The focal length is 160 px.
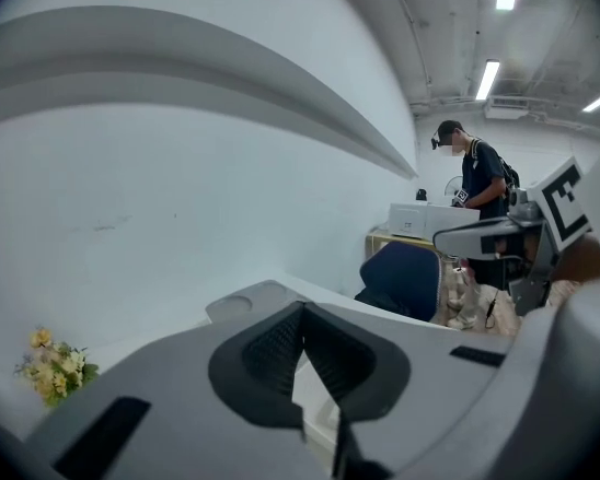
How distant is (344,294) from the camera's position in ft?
3.775

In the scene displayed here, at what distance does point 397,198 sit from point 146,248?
8.560 ft

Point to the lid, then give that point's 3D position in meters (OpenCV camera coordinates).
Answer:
[237,300], at (-0.143, 0.140, 0.359)

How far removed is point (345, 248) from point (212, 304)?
86.1 cm

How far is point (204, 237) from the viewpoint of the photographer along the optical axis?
413 mm

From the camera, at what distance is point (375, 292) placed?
850 millimetres

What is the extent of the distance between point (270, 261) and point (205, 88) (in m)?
0.603

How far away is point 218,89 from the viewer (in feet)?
1.098

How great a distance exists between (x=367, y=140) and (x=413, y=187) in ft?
9.936

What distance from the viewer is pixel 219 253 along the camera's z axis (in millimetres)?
454

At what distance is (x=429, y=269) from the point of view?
61.1 centimetres

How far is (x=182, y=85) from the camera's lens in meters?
0.264

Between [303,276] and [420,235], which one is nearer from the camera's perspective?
[303,276]

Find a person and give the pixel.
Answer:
(480, 180)

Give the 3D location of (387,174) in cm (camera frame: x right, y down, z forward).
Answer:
(96.3, -70.6, 160.9)

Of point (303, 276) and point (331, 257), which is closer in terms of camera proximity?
point (303, 276)

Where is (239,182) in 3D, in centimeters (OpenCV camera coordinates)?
(-18.3, -17.3, 45.9)

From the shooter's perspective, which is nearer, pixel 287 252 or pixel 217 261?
pixel 217 261

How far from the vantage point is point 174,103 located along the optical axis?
270mm
